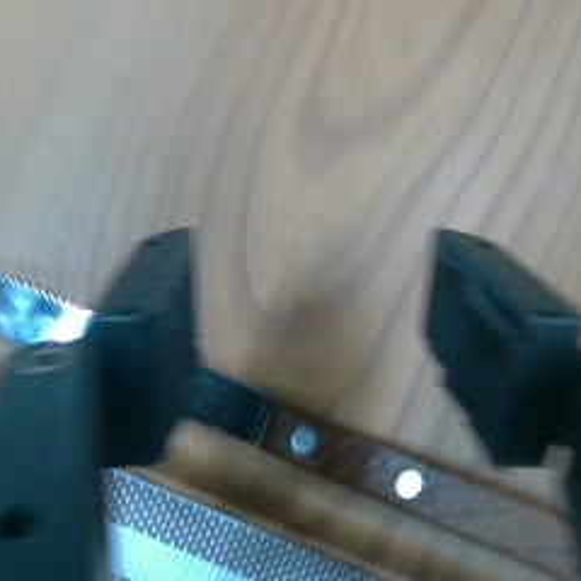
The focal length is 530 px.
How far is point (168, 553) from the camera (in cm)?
13.3
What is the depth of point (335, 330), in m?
0.14
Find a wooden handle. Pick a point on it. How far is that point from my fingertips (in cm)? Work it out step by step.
Where the fingertips would meet: at (323, 300), depth ≈ 11.2 cm
Wooden handle: at (470, 507), depth ≈ 13.5 cm
Ahead = object depth − fingertip depth = 13.5 − 11.2 = 2.3 cm
Right of the fingertips ≈ 4.0 cm
Down from the fingertips ≈ 5.4 cm
Distance = √(ahead² + right² + down²) = √(2.3² + 4.0² + 5.4²) = 7.1 cm
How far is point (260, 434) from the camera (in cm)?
13.5
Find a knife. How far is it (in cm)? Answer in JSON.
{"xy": [3, 306], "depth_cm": 13.6}
